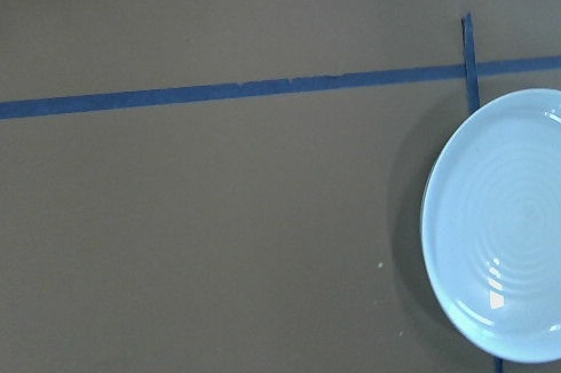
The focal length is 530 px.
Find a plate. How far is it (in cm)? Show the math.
Pixel: (536, 211)
Opposite edges: (535, 89), (535, 362)
Span in pixels = 362 - 89 = 273 px
Real span ≈ 19.2 cm
Distance = focal length × real span / span in pixels = 530 × 19.2 / 273 = 37.3 cm
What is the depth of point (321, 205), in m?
0.352
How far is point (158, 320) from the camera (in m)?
0.323
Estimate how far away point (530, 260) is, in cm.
38.6
